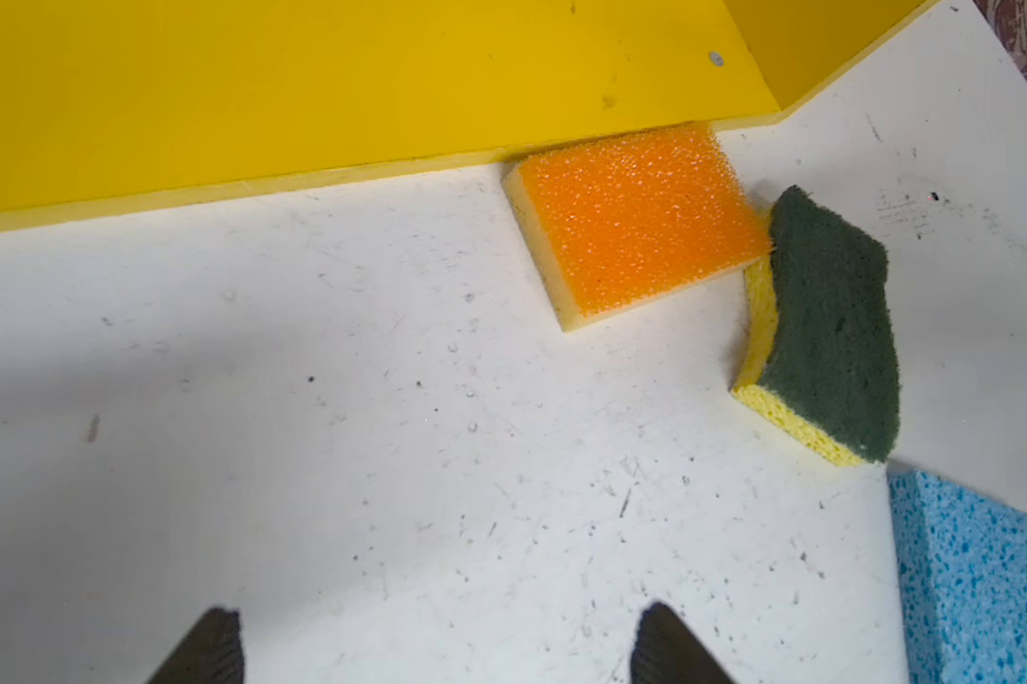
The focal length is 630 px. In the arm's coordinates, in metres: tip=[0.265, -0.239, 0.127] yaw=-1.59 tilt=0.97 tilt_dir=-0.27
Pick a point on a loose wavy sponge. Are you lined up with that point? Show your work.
Loose wavy sponge: pixel (829, 327)
Where the gripper would land if lowered vertically: (303, 615)
Gap right in the image ≈ 0.223 m
Gap up in the image ≈ 0.107 m
Image right, in the arm's axes = (cos(yaw), sin(yaw)) = (cos(-1.59), sin(-1.59)) = (-0.019, -1.000)
Image up, in the arm's axes = (-sin(yaw), cos(yaw)) = (1.000, -0.019)
Move = gap right × image right + gap up × image up = 0.223 × (-0.019, -1.000) + 0.107 × (1.000, -0.019) = (0.103, -0.225) m
New position = tip + move = (0.265, -0.239) + (0.103, -0.225) = (0.368, -0.464) m
Distance to move = √(0.103² + (-0.225)²) = 0.247 m
Lined up (within 0.02 m)? 0.247 ≥ 0.02, so no
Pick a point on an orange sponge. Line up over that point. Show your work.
Orange sponge: pixel (639, 218)
Where the gripper would land if lowered vertically: (303, 615)
Gap right in the image ≈ 0.129 m
Gap up in the image ≈ 0.144 m
Image right, in the arm's axes = (cos(yaw), sin(yaw)) = (cos(-1.59), sin(-1.59)) = (-0.019, -1.000)
Image up, in the arm's axes = (-sin(yaw), cos(yaw)) = (1.000, -0.019)
Move = gap right × image right + gap up × image up = 0.129 × (-0.019, -1.000) + 0.144 × (1.000, -0.019) = (0.142, -0.132) m
New position = tip + move = (0.265, -0.239) + (0.142, -0.132) = (0.407, -0.371) m
Distance to move = √(0.142² + (-0.132)²) = 0.194 m
Lined up already (within 0.02 m)? 0.194 ≥ 0.02, so no
